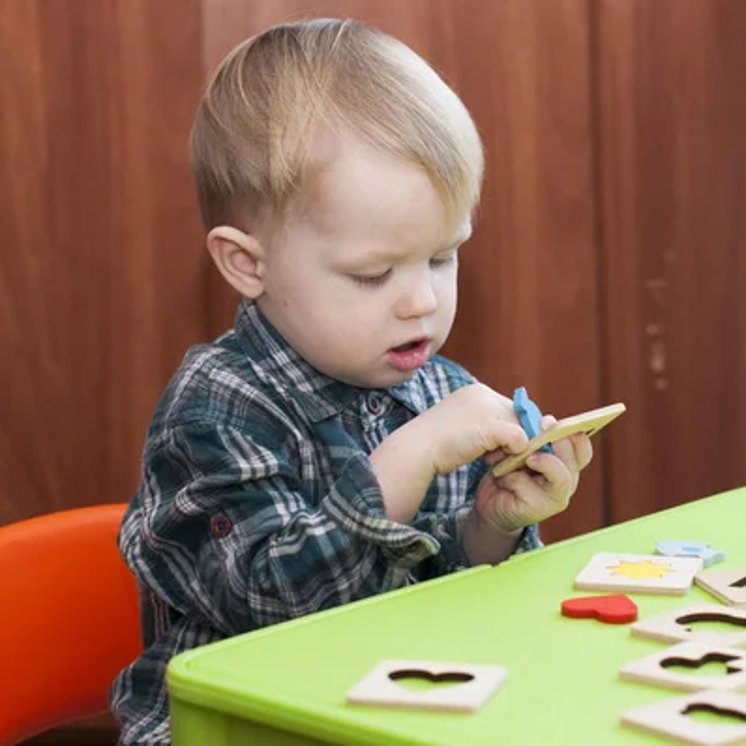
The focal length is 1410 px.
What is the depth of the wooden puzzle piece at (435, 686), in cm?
62.6
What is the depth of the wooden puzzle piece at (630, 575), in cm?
82.0
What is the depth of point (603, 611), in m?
0.749
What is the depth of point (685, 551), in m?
0.882
